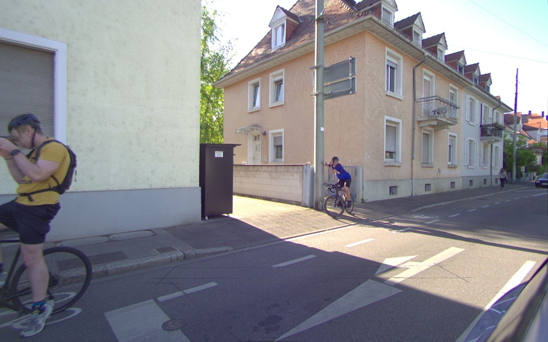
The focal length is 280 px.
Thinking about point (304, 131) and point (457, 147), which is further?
point (457, 147)

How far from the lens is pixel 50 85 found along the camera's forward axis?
17.6ft

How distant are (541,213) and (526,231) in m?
4.30

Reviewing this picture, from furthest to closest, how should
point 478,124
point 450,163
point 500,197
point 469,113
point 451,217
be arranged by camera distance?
point 478,124, point 469,113, point 450,163, point 500,197, point 451,217

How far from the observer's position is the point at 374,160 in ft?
41.4

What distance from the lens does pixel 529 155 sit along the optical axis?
2995cm

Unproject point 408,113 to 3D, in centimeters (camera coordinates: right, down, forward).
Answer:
(715, -271, 1468)

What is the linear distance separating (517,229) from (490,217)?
73.1 inches

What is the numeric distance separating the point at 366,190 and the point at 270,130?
6.99 m

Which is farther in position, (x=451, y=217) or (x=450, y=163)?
(x=450, y=163)

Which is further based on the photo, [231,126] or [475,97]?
[475,97]

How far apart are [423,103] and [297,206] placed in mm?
10725

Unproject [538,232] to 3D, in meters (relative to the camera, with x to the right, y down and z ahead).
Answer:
(6.50, 1.52, 6.88)

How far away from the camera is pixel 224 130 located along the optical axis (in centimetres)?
2094

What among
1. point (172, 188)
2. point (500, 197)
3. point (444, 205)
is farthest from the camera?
point (500, 197)

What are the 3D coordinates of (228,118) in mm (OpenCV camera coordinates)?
(-3051, -3441, 20542)

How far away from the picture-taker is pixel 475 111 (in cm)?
2237

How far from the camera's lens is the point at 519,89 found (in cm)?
3072

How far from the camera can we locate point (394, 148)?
1420cm

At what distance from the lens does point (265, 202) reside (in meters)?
10.6

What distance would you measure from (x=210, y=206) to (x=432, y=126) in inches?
581

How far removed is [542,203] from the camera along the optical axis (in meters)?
13.0

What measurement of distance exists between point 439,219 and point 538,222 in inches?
103
